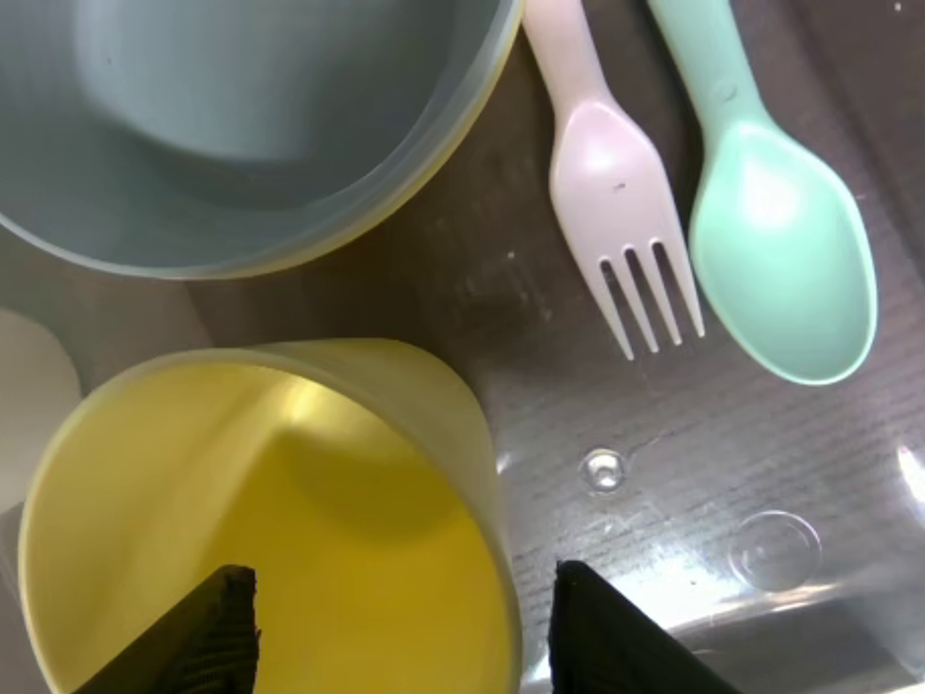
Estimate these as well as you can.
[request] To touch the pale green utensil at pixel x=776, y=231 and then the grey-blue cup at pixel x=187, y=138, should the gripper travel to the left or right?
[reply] Left.
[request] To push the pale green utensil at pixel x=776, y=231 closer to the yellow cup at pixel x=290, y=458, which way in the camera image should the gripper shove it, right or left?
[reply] Left.
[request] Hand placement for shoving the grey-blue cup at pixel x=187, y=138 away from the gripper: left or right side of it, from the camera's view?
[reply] Right.
